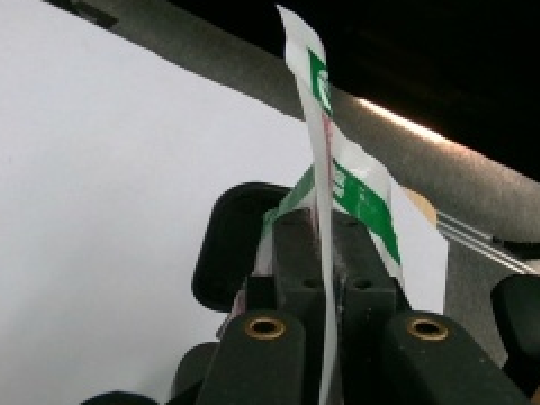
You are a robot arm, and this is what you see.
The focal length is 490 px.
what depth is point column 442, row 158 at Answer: about 62.8 in
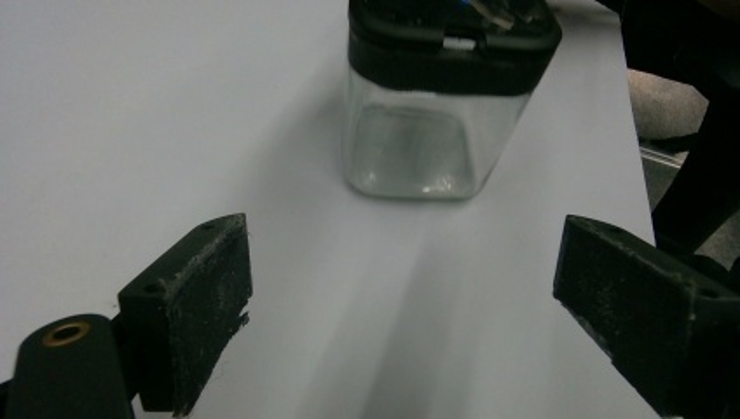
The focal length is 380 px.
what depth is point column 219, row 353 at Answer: about 3.1 in
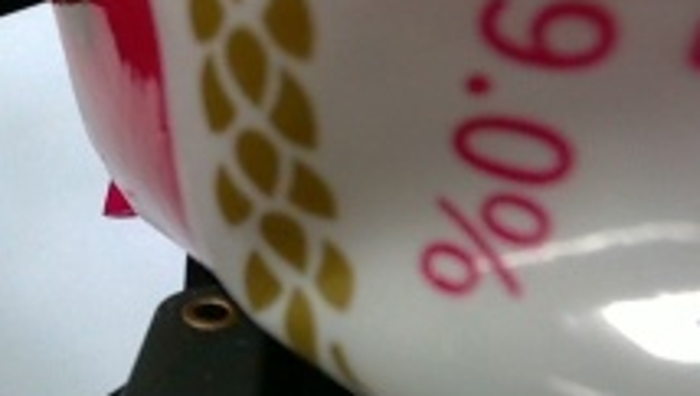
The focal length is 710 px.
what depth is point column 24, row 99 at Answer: about 12.5 in
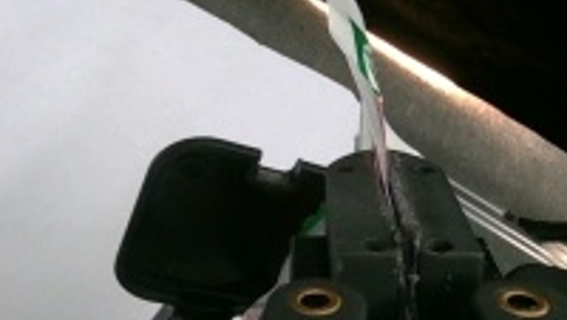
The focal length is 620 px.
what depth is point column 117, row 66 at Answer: about 16.0 in
